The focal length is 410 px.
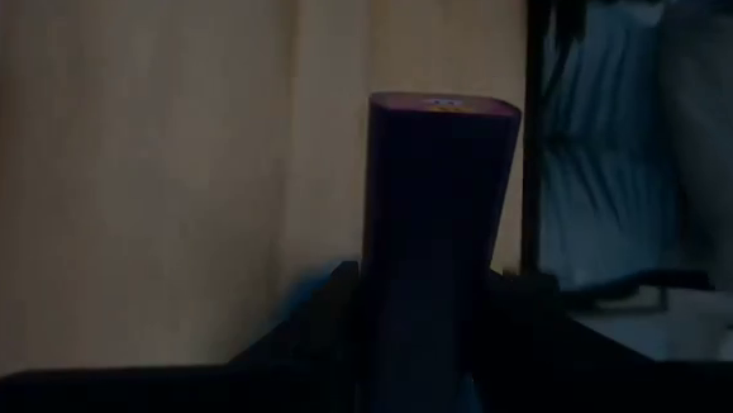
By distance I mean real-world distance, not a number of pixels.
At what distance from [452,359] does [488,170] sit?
43 millimetres

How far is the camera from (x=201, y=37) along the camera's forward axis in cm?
22.3

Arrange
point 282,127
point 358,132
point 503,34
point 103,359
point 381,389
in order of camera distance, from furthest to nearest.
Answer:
point 503,34 > point 358,132 > point 282,127 > point 103,359 > point 381,389

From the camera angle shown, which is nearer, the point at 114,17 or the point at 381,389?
the point at 381,389

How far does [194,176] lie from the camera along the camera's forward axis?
21.9 centimetres

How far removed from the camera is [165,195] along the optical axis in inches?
8.37

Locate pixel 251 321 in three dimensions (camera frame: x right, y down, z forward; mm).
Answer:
(-65, 64, 231)

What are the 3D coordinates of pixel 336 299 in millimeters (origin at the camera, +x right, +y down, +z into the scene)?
(-6, 18, 80)

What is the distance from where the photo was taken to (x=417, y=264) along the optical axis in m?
0.080

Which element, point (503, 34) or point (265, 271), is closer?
point (265, 271)

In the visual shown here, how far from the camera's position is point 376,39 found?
0.892ft

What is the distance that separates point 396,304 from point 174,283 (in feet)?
0.556

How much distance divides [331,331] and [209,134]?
18.4 centimetres

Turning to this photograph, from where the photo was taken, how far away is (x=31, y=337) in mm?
186

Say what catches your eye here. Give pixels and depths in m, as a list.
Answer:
- purple block (441,216): 0.076 m

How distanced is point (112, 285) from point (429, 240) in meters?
0.186

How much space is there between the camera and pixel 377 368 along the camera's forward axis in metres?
0.089

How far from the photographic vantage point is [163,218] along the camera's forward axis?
0.212 meters
